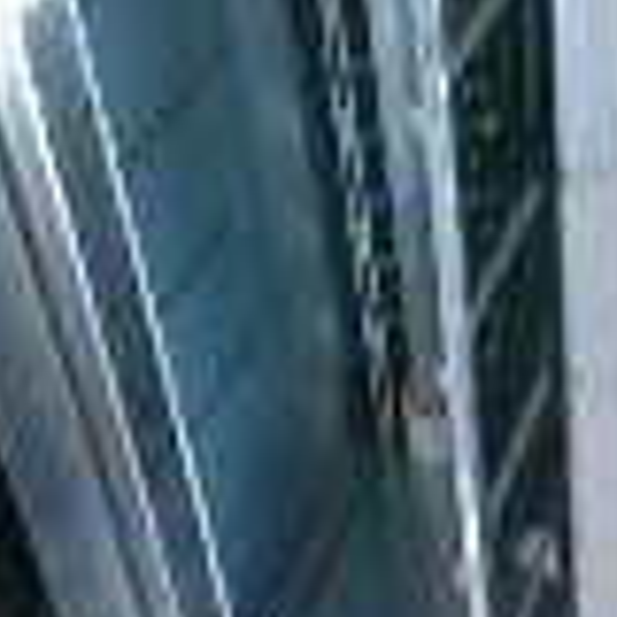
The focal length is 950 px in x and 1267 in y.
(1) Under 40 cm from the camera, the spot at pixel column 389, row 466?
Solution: yes
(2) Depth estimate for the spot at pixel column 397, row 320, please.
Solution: Roughly 24.1 cm from the viewpoint.
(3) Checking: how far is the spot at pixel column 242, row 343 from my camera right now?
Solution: Roughly 19.9 cm from the viewpoint.
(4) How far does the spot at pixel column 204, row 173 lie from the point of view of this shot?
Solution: Maybe 18.1 cm.
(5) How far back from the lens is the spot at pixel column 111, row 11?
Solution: It's roughly 15.5 cm from the lens.
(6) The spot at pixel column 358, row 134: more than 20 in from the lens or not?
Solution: no
